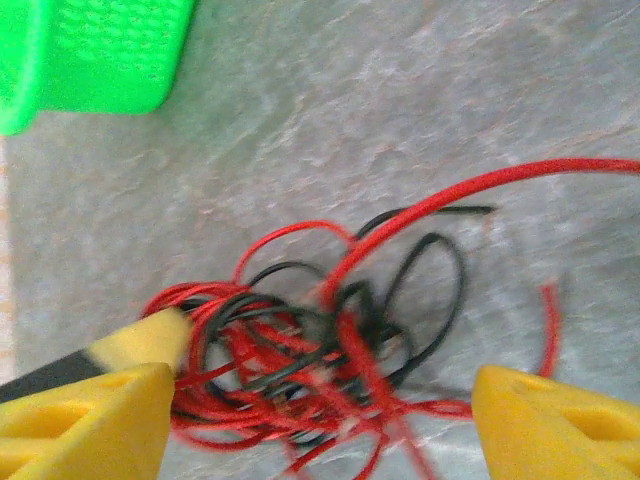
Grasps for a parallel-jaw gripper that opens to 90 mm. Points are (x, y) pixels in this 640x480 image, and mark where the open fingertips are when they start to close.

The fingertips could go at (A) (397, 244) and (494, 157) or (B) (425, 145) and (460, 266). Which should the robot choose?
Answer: B

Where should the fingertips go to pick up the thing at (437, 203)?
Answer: [[434, 168], [461, 235]]

